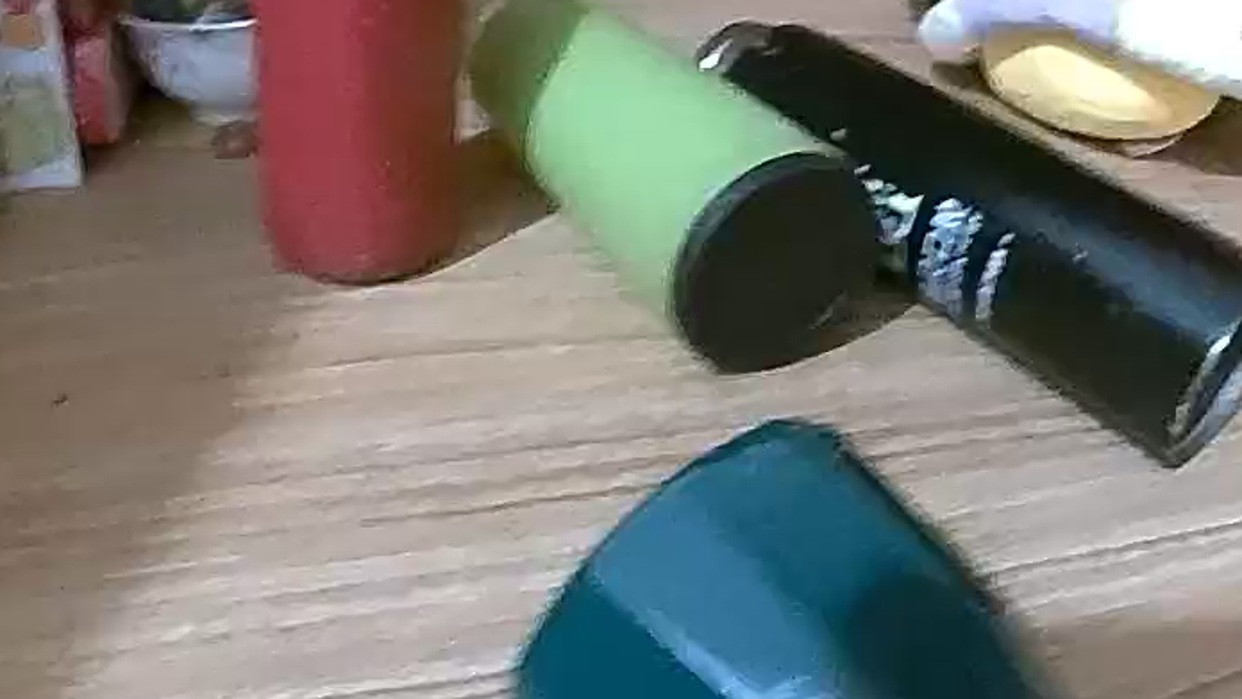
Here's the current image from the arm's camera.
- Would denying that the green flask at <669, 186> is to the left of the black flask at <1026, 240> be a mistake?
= yes
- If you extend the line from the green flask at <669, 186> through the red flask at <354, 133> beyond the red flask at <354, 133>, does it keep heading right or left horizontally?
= left
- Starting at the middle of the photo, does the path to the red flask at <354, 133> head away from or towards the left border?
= towards
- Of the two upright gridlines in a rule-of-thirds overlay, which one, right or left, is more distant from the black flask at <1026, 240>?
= left
